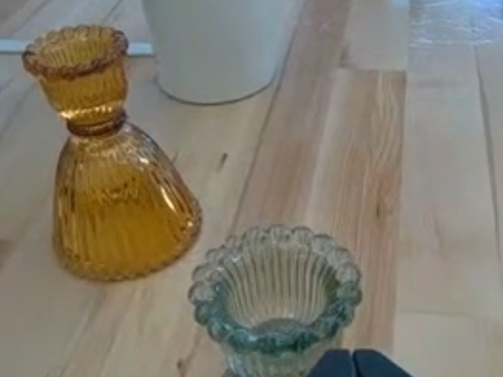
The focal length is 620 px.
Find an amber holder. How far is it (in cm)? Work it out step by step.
Pixel: (108, 194)
Opposite edges: (93, 26), (136, 278)
Apparent size = sqrt((136 - 93)^2 + (278 - 26)^2) = 256 px
Actual size ≈ 10.6 cm
Distance = focal length * actual size / apparent size = 620 * 10.6 / 256 = 25.7 cm
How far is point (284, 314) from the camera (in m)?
0.154
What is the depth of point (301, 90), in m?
0.390
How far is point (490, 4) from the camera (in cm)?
47.5
